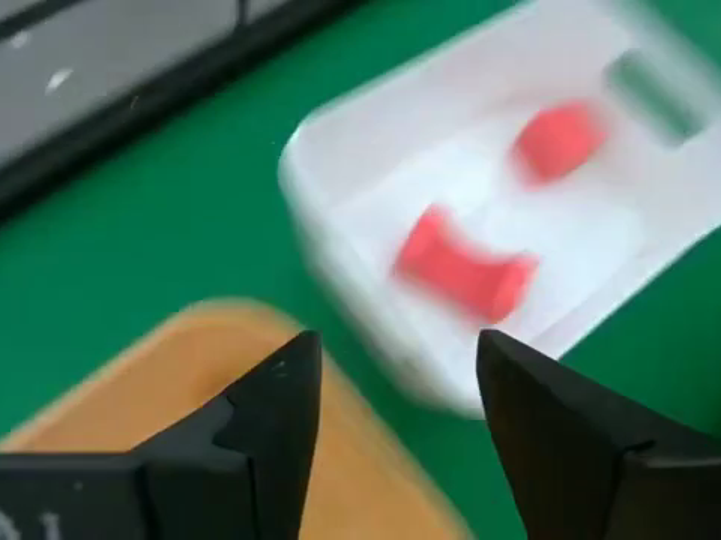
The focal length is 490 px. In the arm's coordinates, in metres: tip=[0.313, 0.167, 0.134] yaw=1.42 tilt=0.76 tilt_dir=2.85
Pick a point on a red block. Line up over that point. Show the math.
Red block: at (482, 279)
Spot straight below the gripper: (359, 398)
Offset right in the picture ≈ 0.069 m
Offset up in the picture ≈ 0.066 m
Picture right, in the arm's axes = (cos(yaw), sin(yaw)) = (cos(1.42), sin(1.42)) = (0.150, 0.989)
Picture up, in the arm's axes = (-sin(yaw), cos(yaw)) = (-0.989, 0.150)
Move = offset right × picture right + offset up × picture up = 0.069 × (0.150, 0.989) + 0.066 × (-0.989, 0.150) = (-0.055, 0.078) m
New position = tip + move = (0.313, 0.167) + (-0.055, 0.078) = (0.258, 0.245) m
Distance to move = √((-0.055)² + 0.078²) = 0.095 m
Lined up to begin with (within 0.02 m)? 0.095 ≥ 0.02, so no
